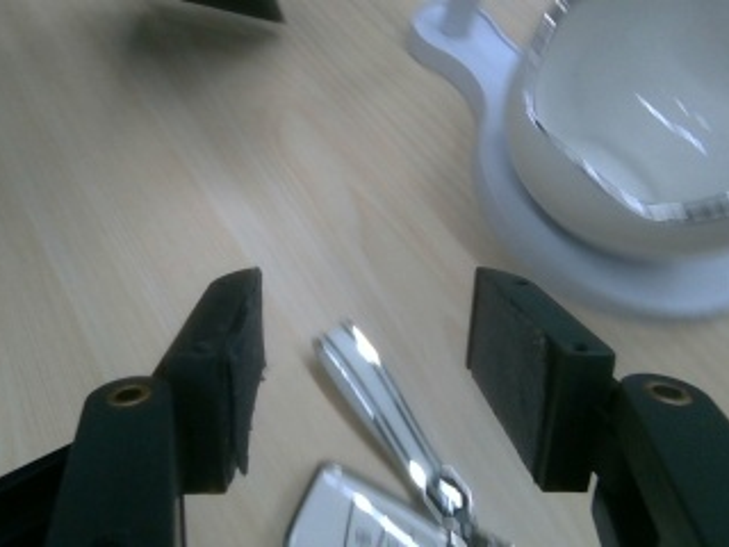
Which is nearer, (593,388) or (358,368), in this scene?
(593,388)

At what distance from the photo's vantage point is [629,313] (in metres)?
0.251

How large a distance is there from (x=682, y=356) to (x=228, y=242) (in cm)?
23.2

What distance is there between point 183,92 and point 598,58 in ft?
0.726

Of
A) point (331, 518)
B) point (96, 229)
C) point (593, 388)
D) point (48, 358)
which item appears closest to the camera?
point (593, 388)

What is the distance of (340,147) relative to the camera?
0.283 metres

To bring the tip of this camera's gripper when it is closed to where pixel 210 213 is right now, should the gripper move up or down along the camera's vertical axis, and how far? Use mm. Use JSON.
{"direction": "up", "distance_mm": 37}

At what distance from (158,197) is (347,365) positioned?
0.132 m

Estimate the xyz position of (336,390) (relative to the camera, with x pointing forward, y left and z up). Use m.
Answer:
(0.218, 0.013, -0.052)

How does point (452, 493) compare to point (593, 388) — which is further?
point (452, 493)

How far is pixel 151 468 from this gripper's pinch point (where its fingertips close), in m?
0.067

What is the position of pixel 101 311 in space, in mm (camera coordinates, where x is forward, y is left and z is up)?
(214, 119, -17)

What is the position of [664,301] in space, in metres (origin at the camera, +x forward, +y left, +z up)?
(0.254, -0.146, -0.014)

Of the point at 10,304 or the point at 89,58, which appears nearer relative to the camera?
the point at 10,304

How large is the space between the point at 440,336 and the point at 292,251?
8.3cm

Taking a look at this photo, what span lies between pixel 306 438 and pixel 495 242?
14.2cm

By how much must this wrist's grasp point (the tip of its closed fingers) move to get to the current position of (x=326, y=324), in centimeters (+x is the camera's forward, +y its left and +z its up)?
(11.8, 1.7, -1.8)

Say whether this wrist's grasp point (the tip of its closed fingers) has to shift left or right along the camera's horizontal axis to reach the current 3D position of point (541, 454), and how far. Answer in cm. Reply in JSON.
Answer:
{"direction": "right", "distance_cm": 2.7}

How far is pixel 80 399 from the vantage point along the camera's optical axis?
0.194 metres

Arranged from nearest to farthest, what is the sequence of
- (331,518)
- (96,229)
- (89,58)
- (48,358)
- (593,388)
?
(593,388) → (331,518) → (48,358) → (96,229) → (89,58)

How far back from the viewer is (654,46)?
24.9 centimetres

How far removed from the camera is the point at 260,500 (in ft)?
0.629

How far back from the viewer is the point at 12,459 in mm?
180

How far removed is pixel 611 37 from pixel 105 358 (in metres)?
0.274

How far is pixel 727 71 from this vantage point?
0.238 m

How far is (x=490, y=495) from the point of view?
0.210 meters

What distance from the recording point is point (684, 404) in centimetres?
6.7
